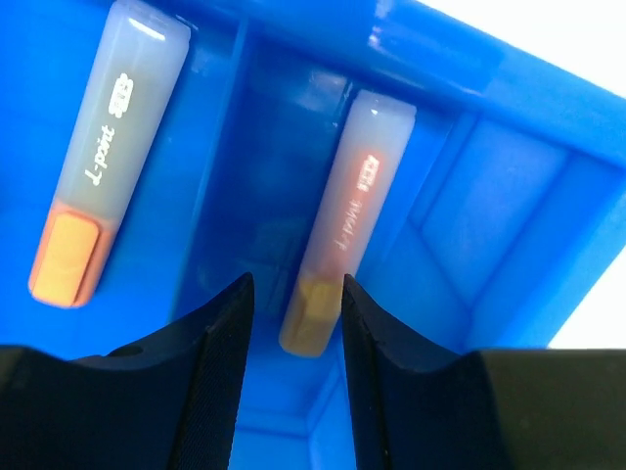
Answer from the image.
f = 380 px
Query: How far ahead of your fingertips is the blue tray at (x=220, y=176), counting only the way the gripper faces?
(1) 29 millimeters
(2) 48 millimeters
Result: 1
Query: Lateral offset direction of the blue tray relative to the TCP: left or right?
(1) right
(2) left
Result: 2
